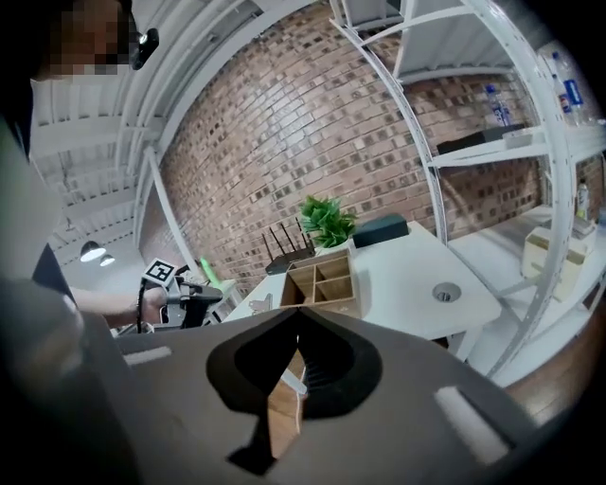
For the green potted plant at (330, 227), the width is 19 cm.
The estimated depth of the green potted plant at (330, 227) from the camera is 49 cm.
